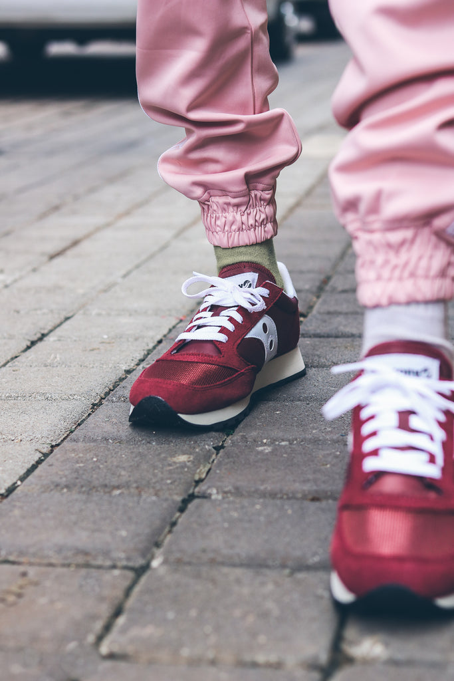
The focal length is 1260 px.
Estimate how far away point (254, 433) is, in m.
1.396
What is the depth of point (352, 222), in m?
1.212
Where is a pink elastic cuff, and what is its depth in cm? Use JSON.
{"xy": [239, 219], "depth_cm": 150.0}
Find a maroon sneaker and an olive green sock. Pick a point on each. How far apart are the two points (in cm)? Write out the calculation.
Maroon sneaker: at (225, 351), depth ≈ 142.1 cm
Olive green sock: at (250, 256), depth ≈ 151.5 cm
Offset in the image plane ≈ 11.8 cm
Depth offset = 151.5 - 142.1 = 9.4 cm
Straight-line distance = √(offset in the image plane² + depth offset²) = √(11.8² + 9.4²) = 15.1 cm
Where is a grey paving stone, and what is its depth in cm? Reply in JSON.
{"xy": [227, 618], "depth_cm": 110.1}
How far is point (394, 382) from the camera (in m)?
1.181
